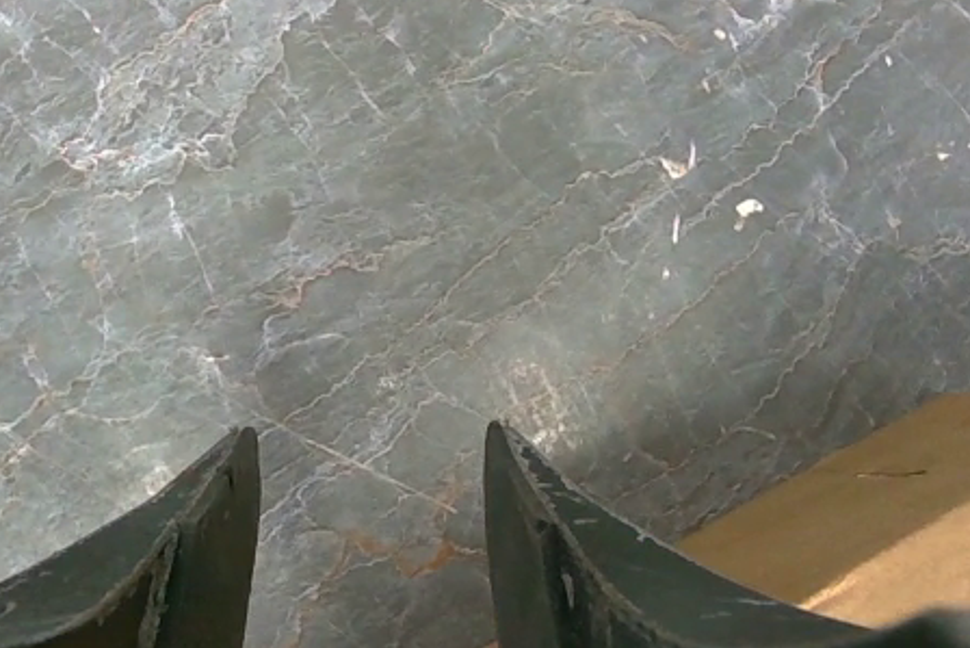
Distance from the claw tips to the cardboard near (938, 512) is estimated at 4.4 inches.
